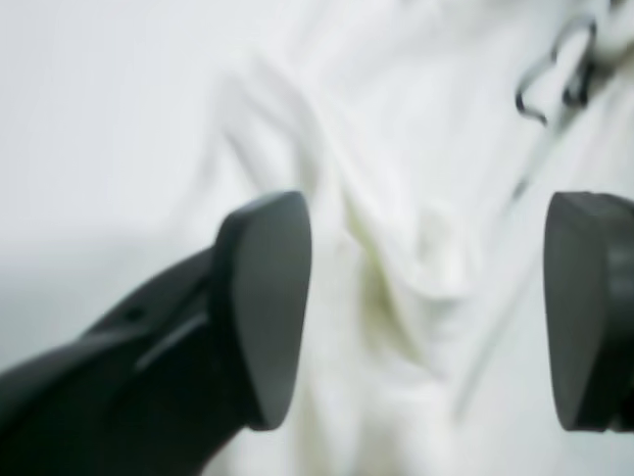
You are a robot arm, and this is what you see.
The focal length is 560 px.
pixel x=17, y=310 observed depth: 22 centimeters.
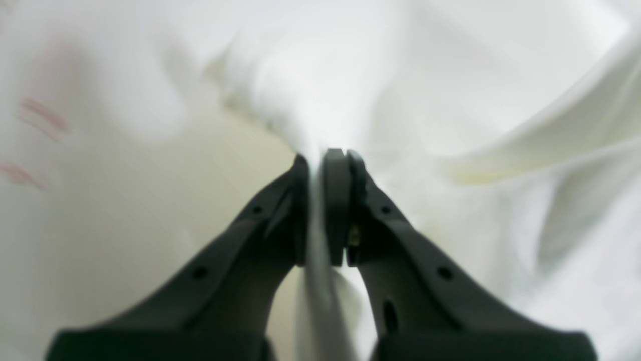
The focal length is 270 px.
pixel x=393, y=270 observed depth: 7 centimeters.
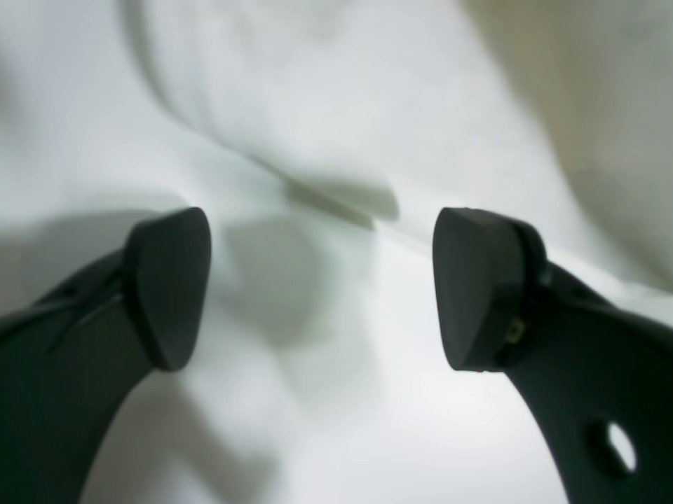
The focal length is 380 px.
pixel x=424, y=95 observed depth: 17 centimeters.
